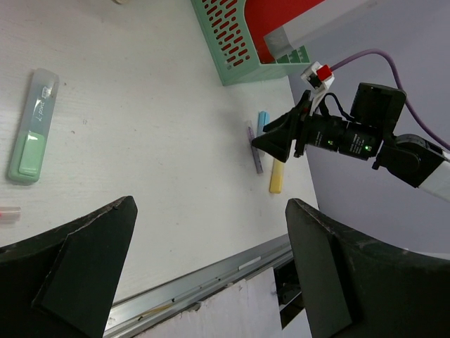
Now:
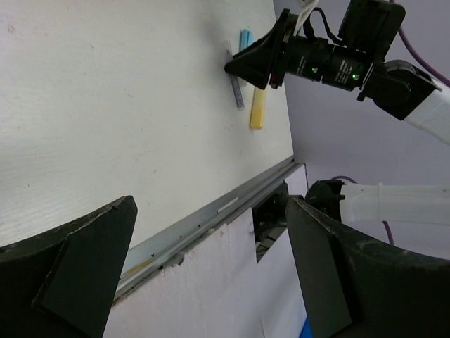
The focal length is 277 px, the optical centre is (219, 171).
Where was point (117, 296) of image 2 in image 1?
[137, 332]
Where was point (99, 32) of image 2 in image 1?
[141, 120]
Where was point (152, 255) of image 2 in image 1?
[173, 300]
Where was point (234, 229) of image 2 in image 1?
[254, 285]
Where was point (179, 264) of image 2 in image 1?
[196, 310]
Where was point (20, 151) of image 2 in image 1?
[78, 199]
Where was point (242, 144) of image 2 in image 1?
[262, 207]
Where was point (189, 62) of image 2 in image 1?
[211, 138]
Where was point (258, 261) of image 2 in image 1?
[283, 327]
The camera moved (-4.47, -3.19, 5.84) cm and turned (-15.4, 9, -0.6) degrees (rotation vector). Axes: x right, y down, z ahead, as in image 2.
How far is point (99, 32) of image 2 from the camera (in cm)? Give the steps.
Match in image 1: (141, 120)
Lens distortion: small
Without the rotation = (141, 120) rotated by (15.4, -9, 0.6) degrees = (82, 29)
Parallax in x = 82 - 99 = -17 px
Pixels from centre = 82 - 219 = -137 px
Depth = (focal length * move right - pixels from centre * move ahead) / parallax = (277 * (-4.47) - (-137) * 5.84) / (-17) = (-1238.19 - (-800.08)) / (-17) = -438.11 / (-17) = 25.8 cm
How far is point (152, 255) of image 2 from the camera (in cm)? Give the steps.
Match in image 1: (173, 300)
Lens distortion: small
Without the rotation = (173, 300) rotated by (15.4, -9, 0.6) degrees = (131, 220)
Parallax in y = 220 - 255 = -35 px
Pixels from centre = 220 - 171 = 49 px
Depth = (focal length * move down - pixels from centre * move ahead) / parallax = (277 * (-3.19) - 49 * 5.84) / (-35) = (-883.63 - 286.16) / (-35) = -1169.79 / (-35) = 33.4 cm
